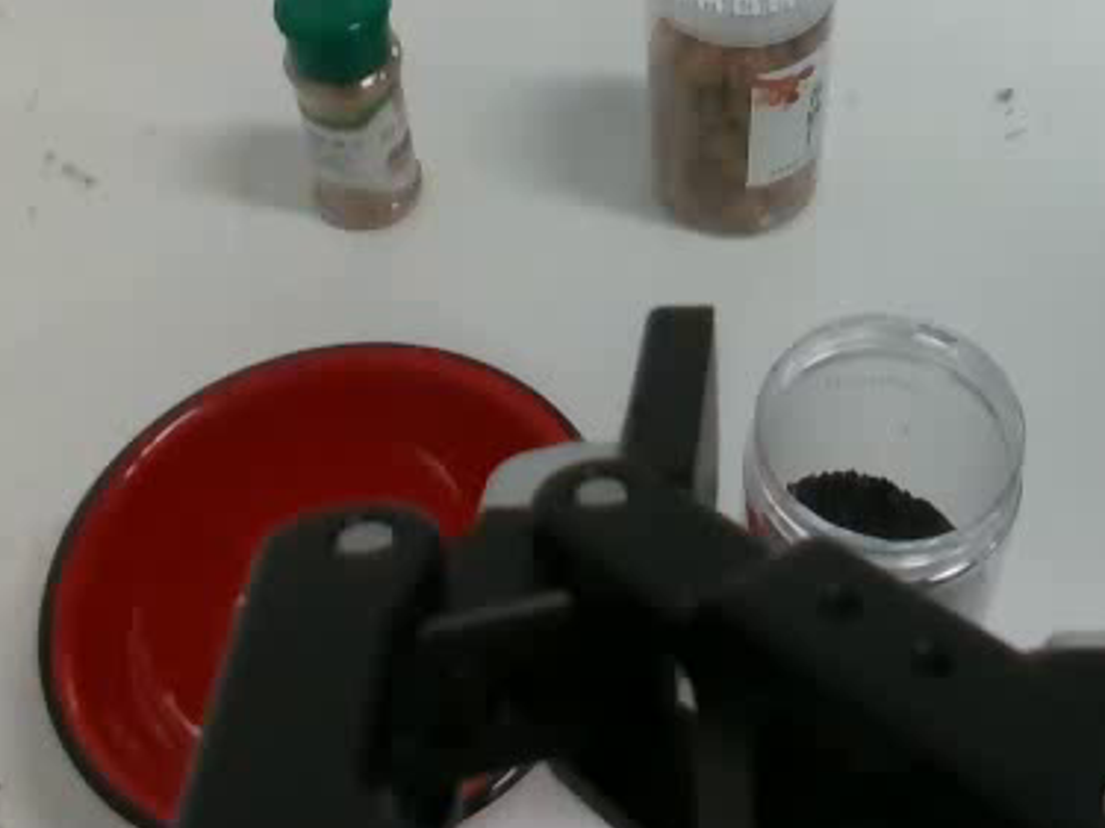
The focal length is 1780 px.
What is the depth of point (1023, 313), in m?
0.636
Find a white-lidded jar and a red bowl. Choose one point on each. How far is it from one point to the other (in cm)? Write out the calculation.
White-lidded jar: at (744, 57), depth ~ 57.9 cm
Red bowl: at (225, 543), depth ~ 53.5 cm
Offset across the image ~ 21.2 cm
Depth offset = 57.9 - 53.5 = 4.4 cm
Straight-line distance = sqrt(offset across the image**2 + depth offset**2) = sqrt(21.2**2 + 4.4**2) = 21.7 cm
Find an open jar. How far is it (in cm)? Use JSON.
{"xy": [882, 478], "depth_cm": 40.6}
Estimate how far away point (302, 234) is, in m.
0.641
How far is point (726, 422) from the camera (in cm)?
60.1
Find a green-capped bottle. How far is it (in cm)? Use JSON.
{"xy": [346, 92], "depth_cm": 58.9}
